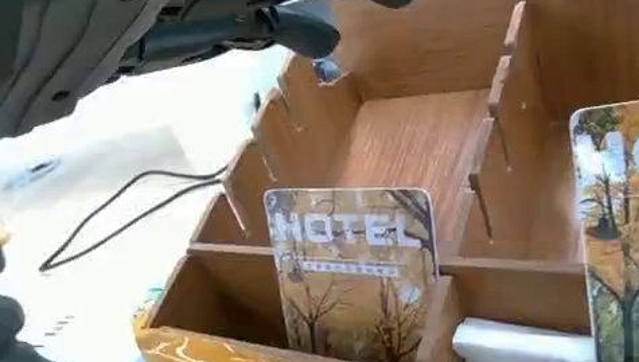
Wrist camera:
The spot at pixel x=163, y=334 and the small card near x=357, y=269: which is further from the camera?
spot at pixel x=163, y=334
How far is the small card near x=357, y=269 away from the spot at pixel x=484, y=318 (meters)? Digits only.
0.033
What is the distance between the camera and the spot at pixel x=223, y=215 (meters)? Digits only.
0.197
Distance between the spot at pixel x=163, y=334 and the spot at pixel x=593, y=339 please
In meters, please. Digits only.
0.114
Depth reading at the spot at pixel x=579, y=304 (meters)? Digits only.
0.116
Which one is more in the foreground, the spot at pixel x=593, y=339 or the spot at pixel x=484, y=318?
spot at pixel x=593, y=339
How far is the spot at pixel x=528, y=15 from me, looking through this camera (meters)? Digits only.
0.178
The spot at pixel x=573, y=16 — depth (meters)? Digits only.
0.171
